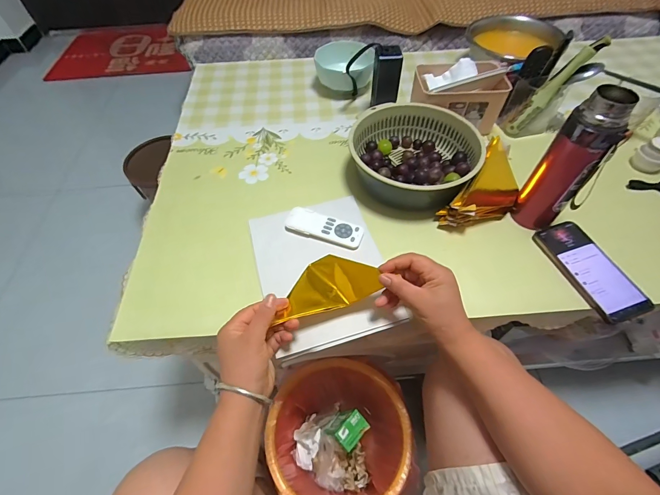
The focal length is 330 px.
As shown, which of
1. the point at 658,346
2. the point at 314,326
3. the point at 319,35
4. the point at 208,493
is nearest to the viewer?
the point at 208,493

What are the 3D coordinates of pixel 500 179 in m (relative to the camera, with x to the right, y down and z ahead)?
(0.290, -0.115, 0.560)

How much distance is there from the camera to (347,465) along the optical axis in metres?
0.666

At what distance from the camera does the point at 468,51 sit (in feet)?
2.699

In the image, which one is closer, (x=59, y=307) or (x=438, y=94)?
(x=438, y=94)

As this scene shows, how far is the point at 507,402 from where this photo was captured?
34.5 cm

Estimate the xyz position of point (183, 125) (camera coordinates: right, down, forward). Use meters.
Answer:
(-0.329, -0.273, 0.737)

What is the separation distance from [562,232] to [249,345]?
19.70 inches

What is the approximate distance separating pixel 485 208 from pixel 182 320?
1.638ft

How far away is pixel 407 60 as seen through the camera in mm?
854

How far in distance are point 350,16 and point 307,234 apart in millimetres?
1073

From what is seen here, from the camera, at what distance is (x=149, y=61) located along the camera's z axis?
2.012 metres

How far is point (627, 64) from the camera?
0.837 m

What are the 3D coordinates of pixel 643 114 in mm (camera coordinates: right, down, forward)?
(586, -249, 617)

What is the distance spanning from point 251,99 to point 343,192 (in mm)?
377

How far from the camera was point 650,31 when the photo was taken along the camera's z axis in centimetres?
127.4

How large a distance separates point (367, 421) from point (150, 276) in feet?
1.599

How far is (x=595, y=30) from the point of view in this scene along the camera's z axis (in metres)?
1.241

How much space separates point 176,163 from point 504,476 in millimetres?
716

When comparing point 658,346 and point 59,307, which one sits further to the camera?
point 59,307

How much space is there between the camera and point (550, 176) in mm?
486

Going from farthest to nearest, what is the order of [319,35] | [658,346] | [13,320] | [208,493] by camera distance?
[319,35] → [13,320] → [658,346] → [208,493]

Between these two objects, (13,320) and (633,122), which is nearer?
(633,122)
